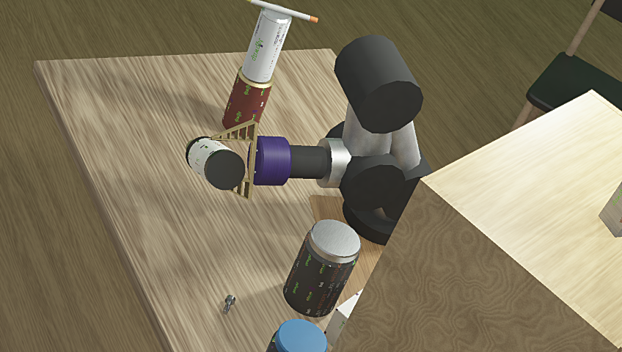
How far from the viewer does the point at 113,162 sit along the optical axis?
1.662 meters

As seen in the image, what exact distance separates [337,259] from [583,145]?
0.393m

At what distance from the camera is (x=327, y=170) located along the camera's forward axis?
158.1 cm

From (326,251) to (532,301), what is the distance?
447 mm

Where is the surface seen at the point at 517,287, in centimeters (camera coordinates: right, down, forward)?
(22.1, 12.0, 107.1)

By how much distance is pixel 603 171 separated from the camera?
1248 millimetres

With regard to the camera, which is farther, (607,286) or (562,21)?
(562,21)

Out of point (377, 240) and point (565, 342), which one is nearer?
point (565, 342)

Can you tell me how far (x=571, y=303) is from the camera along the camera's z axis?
3.405 ft

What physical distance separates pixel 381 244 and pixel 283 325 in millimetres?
431

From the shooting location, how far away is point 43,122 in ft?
10.211

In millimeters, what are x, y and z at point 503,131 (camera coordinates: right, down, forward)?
(750, -173, 3902)

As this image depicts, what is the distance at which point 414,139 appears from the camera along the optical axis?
1.610 metres

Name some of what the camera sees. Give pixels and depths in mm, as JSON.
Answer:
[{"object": "bottle", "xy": [215, 163], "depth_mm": 1440}, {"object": "can", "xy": [246, 102], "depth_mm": 1763}]

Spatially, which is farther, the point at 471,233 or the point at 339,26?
the point at 339,26

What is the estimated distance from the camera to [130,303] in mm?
2686

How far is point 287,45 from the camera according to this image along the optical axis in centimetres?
387.8

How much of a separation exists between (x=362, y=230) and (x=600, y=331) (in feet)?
2.359
